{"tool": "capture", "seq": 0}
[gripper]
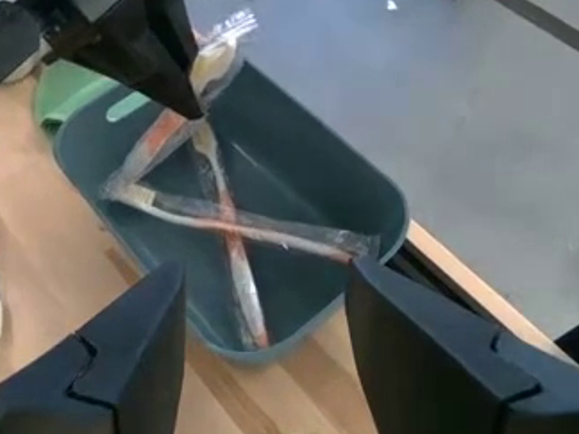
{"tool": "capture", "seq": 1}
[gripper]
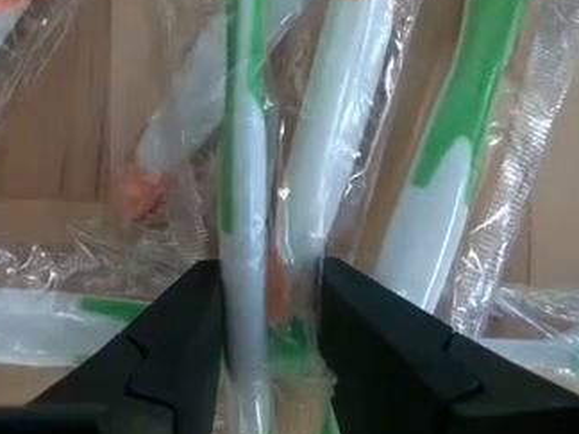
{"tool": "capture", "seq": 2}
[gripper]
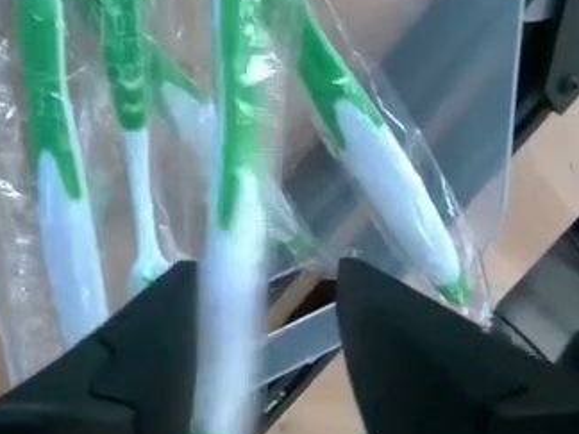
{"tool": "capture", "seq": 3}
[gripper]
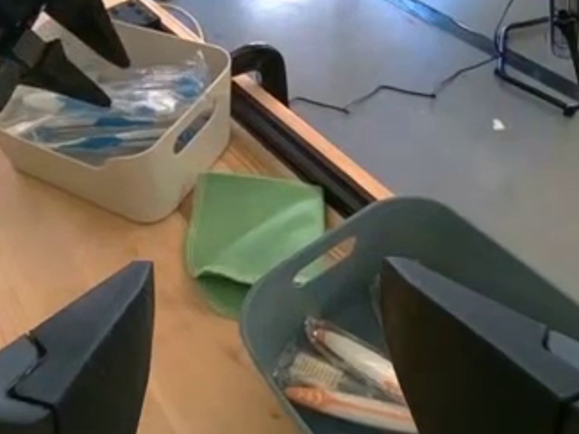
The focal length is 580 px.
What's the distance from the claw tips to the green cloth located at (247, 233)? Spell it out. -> Twelve inches
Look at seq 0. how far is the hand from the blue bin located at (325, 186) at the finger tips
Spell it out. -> Eleven inches
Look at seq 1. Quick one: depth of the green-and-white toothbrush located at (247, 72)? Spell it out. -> Four inches
